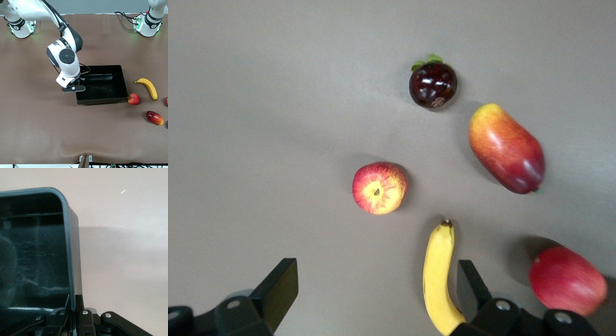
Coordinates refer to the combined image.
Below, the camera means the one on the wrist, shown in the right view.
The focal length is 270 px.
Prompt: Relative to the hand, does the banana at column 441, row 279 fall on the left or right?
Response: right

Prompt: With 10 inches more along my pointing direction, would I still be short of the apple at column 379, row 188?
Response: No

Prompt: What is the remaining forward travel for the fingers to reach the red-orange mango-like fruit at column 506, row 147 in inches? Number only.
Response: 6.3

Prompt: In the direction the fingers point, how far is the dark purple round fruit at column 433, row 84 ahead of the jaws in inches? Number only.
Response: 7.1

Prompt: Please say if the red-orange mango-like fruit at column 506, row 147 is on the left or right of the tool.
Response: right

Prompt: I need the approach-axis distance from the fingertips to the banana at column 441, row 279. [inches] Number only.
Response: 8.3

